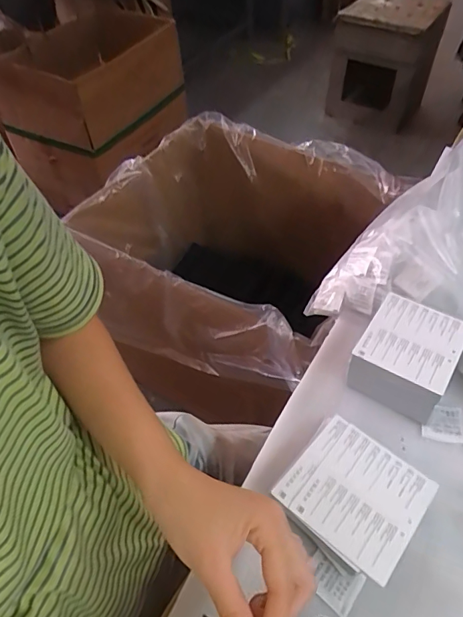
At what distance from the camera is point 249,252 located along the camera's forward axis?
133.1 cm

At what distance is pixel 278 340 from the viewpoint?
2.432 feet

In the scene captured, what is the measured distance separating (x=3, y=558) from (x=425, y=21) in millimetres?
2287

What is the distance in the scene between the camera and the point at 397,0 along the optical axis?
203.7 centimetres

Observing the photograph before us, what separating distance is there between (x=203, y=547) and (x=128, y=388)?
14.5cm

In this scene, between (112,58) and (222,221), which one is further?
(112,58)

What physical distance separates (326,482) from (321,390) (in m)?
0.12

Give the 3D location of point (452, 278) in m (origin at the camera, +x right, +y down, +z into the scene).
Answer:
(0.234, -0.032, 0.475)

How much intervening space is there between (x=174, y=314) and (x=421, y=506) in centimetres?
58.3

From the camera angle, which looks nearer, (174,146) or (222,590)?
(222,590)

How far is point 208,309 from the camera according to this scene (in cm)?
79.9

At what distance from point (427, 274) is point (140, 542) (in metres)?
0.40

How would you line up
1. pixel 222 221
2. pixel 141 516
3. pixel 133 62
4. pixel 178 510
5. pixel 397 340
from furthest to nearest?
pixel 133 62 → pixel 222 221 → pixel 397 340 → pixel 141 516 → pixel 178 510

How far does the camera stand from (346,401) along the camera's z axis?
0.48m

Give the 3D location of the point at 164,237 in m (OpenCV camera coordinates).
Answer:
(-0.181, -0.192, 1.204)

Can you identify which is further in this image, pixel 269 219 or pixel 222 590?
pixel 269 219

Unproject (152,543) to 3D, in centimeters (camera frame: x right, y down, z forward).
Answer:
(-7.3, 21.8, 41.5)

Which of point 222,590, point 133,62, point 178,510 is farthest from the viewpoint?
point 133,62

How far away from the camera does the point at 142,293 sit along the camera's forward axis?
87.8 centimetres

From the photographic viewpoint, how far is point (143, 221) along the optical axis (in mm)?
1107

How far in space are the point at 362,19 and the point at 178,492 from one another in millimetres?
2252

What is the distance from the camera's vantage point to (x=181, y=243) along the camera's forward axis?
1354mm

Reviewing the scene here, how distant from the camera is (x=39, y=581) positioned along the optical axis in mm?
308
